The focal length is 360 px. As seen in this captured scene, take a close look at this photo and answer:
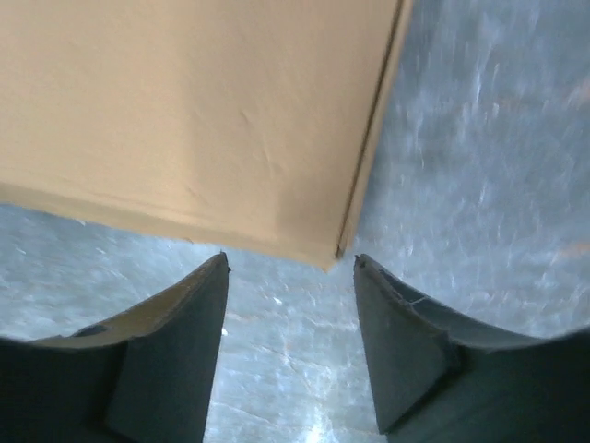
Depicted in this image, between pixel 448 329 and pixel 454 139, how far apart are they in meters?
0.18

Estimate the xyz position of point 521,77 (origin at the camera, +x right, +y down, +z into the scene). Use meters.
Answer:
(0.132, -0.085, 0.207)

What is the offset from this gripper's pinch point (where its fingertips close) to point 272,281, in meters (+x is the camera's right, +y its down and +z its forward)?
(-0.015, 0.026, 0.118)

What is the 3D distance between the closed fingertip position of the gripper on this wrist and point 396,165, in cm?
11.8

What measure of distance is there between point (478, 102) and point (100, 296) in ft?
1.01

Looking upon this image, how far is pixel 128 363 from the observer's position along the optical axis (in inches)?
1.91

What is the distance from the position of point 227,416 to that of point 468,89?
31.4cm

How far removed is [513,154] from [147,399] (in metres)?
0.24

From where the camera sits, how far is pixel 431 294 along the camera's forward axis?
0.26m

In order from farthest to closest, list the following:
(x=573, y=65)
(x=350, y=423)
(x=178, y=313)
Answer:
(x=350, y=423)
(x=573, y=65)
(x=178, y=313)

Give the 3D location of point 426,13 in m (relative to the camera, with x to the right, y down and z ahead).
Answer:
(0.075, -0.119, 0.202)

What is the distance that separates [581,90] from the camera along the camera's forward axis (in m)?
0.21

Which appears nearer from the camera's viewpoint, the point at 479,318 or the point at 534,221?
the point at 534,221

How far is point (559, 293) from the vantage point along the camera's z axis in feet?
0.80

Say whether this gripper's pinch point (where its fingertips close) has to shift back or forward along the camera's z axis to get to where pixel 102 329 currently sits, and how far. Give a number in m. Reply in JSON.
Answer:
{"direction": "back", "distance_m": 0.074}

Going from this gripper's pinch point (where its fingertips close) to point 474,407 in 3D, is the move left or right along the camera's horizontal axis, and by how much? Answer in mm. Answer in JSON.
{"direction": "right", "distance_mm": 27}

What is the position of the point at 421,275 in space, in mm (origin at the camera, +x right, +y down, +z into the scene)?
(89, 37, 253)

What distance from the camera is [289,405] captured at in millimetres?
303

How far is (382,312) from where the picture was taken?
0.286ft

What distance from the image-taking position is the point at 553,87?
0.678 feet

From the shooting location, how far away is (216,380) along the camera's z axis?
0.333 ft

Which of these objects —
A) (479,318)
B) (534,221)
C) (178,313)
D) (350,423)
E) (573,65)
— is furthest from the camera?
(350,423)

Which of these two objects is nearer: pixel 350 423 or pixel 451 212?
pixel 451 212

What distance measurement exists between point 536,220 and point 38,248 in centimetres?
36.5

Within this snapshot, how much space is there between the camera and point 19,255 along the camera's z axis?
0.29 meters
